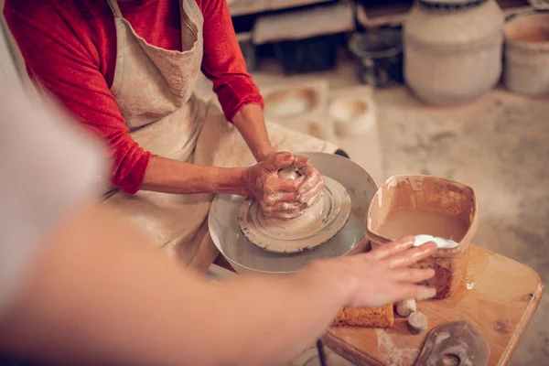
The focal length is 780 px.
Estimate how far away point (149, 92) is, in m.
1.425
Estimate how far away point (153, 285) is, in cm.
86.6
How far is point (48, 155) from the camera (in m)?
0.809
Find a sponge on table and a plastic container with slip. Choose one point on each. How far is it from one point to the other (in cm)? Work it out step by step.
Sponge on table: pixel (365, 317), depth ≈ 120.4 cm
Plastic container with slip: pixel (427, 222), depth ≈ 128.7 cm
Difference in the image plane ≈ 18.0 cm
Depth difference = 128.7 - 120.4 = 8.3 cm
Total distance = sqrt(difference in the image plane^2 + depth difference^2) = sqrt(18.0^2 + 8.3^2) = 19.8 cm
